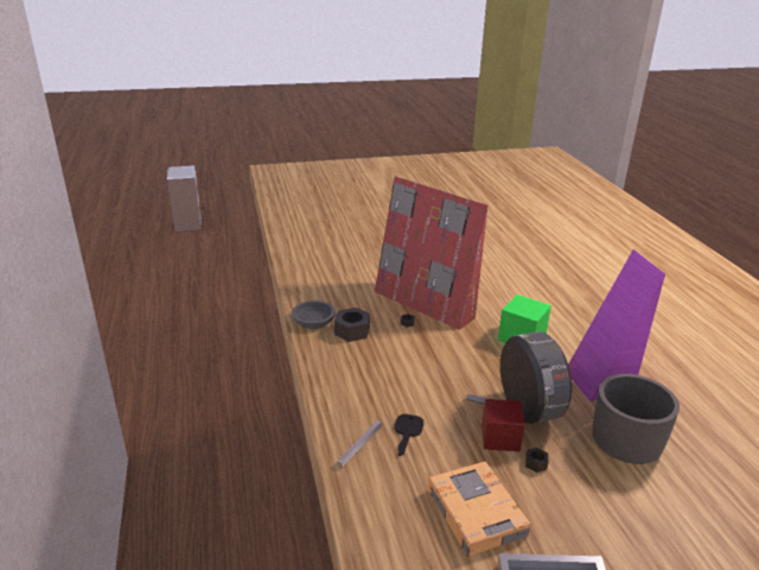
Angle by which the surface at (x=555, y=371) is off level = 46°
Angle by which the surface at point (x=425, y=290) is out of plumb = 13°
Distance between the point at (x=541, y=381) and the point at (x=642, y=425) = 9.2cm
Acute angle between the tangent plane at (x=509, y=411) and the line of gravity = 90°
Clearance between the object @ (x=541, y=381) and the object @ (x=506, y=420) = 0.5cm
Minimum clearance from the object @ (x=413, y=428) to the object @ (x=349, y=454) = 1.1cm
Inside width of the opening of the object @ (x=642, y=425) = 6.2cm
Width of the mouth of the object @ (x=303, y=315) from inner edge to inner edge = 4.3cm
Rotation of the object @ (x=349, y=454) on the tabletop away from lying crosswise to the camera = 57°
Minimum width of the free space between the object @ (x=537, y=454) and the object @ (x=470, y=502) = 3.9cm
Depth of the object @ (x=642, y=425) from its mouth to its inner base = 4.7cm
